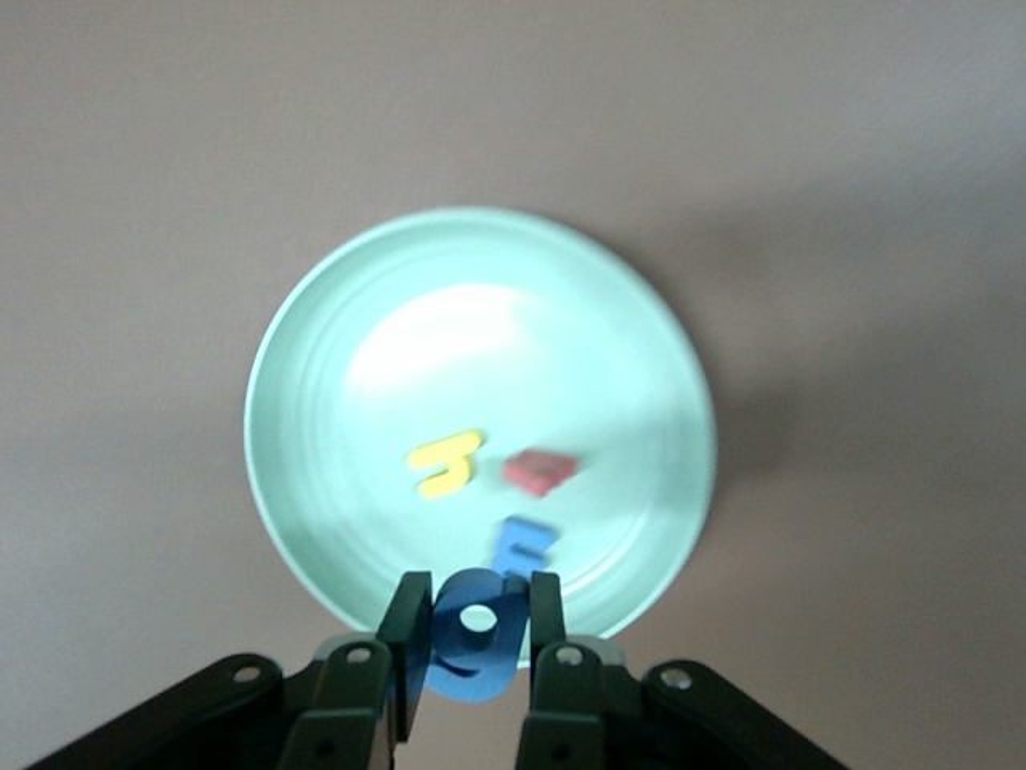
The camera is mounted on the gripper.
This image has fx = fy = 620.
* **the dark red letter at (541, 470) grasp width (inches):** 0.8
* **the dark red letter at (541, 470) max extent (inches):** 1.1
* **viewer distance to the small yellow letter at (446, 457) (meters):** 0.281
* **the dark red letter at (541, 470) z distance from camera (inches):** 10.7
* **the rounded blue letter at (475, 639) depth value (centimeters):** 15.0
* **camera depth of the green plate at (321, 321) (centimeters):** 27.0
